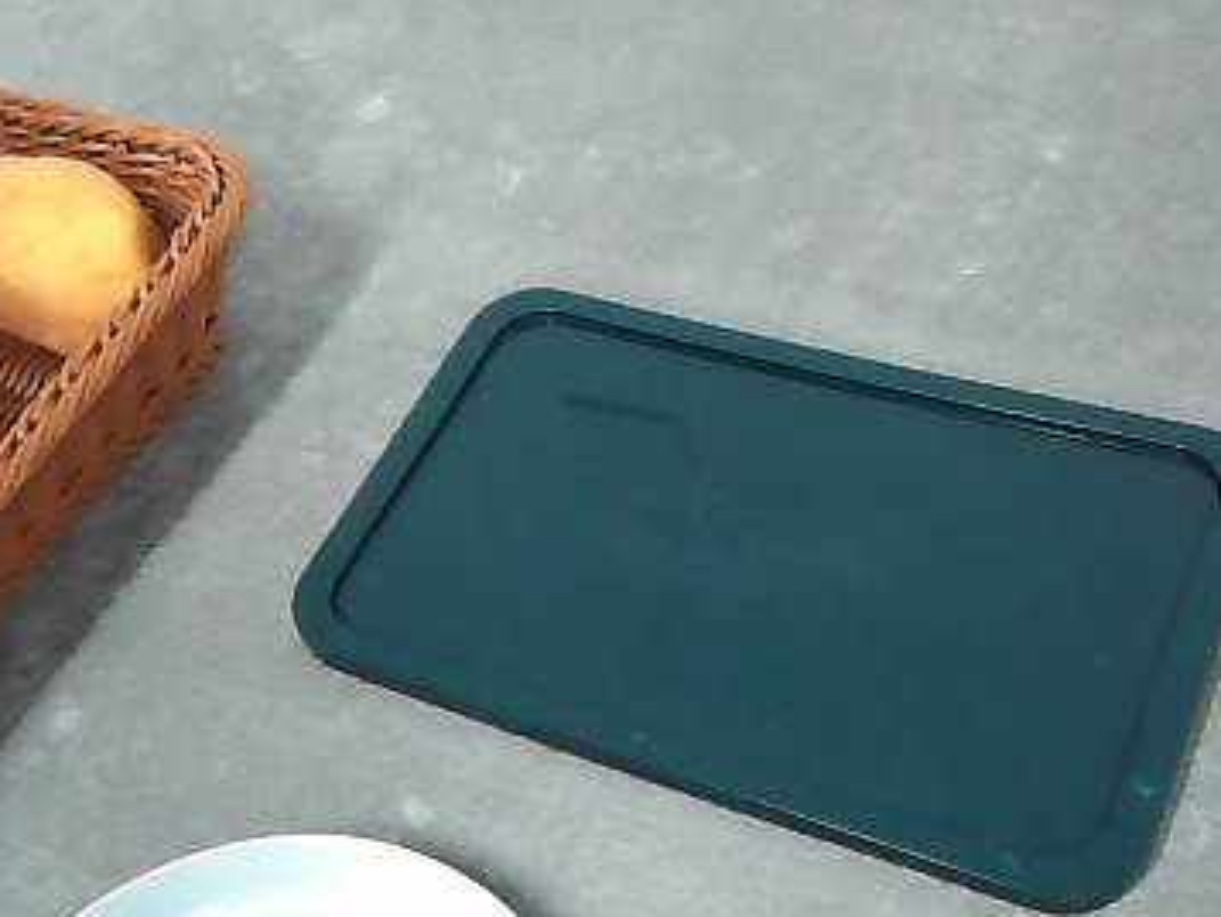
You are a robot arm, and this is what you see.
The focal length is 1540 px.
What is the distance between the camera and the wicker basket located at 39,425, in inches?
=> roughly 19 inches
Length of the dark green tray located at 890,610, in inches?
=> roughly 10 inches
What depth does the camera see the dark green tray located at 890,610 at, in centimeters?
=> roughly 45 centimeters
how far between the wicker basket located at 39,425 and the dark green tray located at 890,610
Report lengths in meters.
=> roughly 0.26 meters
